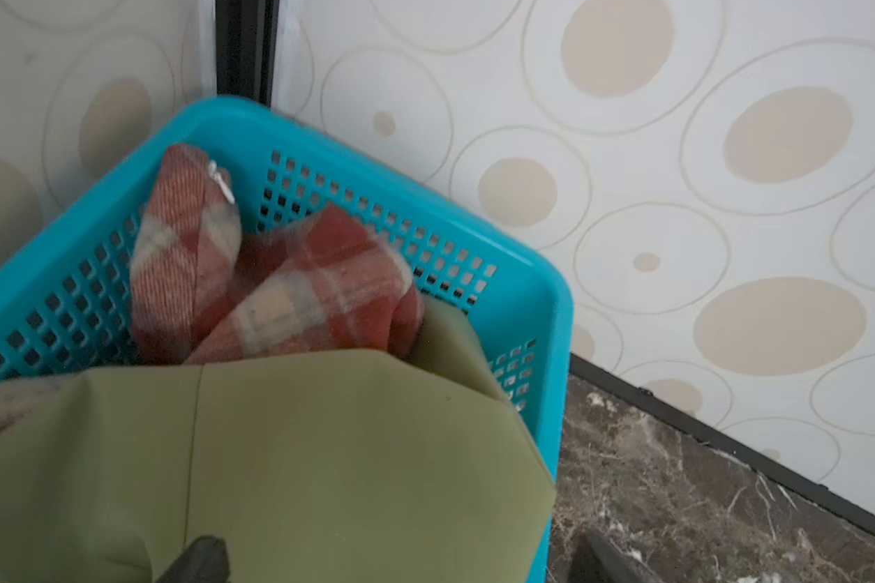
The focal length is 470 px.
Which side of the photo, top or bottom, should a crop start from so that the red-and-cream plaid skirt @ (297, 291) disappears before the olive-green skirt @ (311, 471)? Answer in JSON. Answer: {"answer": "top"}
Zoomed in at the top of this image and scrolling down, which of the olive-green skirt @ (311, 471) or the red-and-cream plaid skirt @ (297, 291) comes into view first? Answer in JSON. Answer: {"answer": "the red-and-cream plaid skirt"}
